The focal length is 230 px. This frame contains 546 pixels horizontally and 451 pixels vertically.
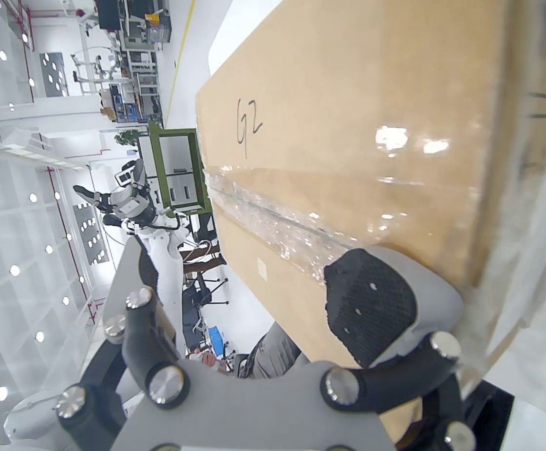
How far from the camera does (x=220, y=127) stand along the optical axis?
0.751ft

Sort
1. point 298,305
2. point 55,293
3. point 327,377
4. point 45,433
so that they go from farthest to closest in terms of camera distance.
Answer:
point 55,293, point 45,433, point 298,305, point 327,377

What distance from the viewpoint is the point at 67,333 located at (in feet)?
14.778

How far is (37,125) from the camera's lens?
4.458 m

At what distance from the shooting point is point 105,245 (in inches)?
211.36

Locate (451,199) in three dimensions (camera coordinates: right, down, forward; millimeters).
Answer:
(54, -8, 70)

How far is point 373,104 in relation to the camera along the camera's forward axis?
8.7 centimetres

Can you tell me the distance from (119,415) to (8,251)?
609.5cm

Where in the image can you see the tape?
[274,221]

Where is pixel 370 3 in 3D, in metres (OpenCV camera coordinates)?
(0.034, -0.077, 0.078)

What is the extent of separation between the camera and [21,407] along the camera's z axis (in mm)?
386

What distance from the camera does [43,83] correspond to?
476.2 cm

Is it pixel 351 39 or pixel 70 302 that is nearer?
pixel 351 39

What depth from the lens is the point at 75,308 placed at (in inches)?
195.13

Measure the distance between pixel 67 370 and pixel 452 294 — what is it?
20.693ft

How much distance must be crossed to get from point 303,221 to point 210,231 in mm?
3619

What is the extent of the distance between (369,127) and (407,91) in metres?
0.018

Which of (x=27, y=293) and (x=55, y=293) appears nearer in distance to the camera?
(x=27, y=293)
